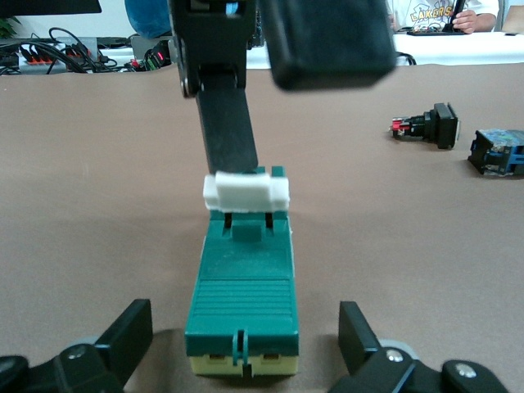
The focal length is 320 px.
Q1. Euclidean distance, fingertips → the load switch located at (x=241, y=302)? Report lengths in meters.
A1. Roughly 0.041 meters

